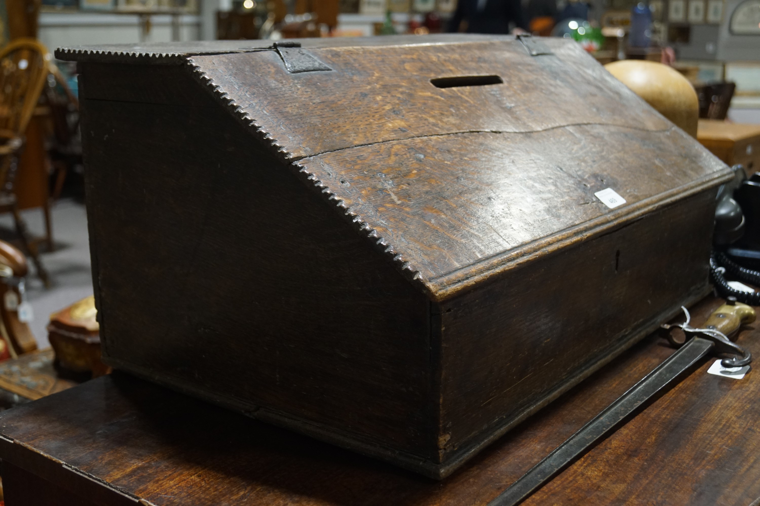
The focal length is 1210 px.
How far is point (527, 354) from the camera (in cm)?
131.6
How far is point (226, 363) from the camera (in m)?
1.341
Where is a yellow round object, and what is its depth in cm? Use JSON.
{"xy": [660, 90], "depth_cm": 196.9}
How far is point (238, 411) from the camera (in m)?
1.347
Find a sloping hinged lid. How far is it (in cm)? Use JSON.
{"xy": [462, 146], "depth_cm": 138.4}
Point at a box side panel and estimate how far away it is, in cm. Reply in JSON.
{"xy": [246, 279], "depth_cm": 129.1}
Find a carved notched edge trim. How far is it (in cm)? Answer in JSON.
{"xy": [312, 181], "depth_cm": 119.5}
